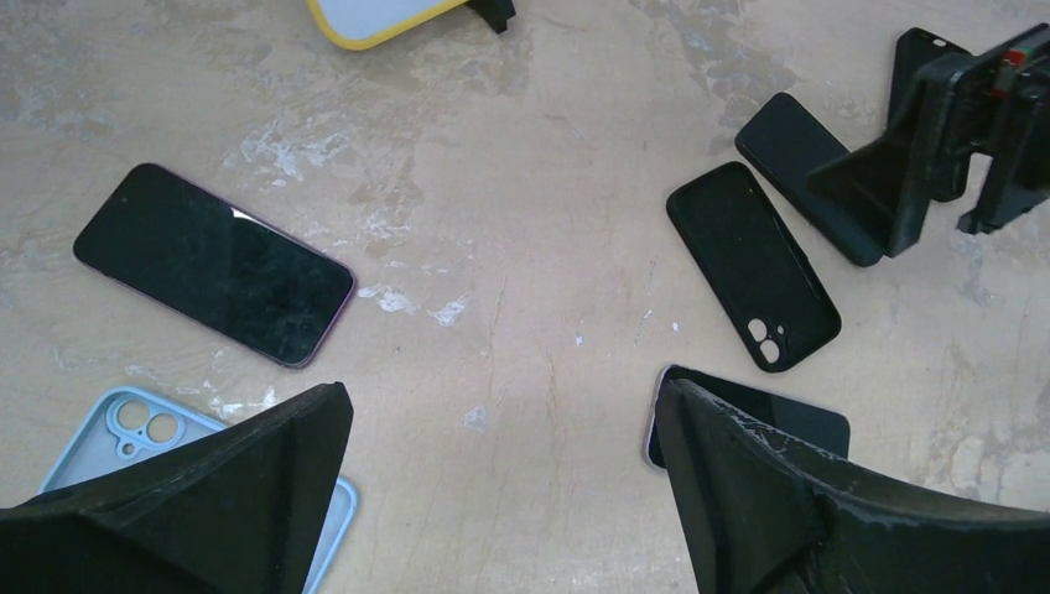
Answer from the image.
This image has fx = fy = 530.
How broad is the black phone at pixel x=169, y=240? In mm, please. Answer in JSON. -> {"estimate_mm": 70}
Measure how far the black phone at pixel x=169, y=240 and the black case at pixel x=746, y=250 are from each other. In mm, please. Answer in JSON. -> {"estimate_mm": 380}
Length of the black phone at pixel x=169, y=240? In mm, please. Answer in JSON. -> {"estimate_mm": 149}
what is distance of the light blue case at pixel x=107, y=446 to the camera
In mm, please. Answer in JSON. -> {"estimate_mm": 286}
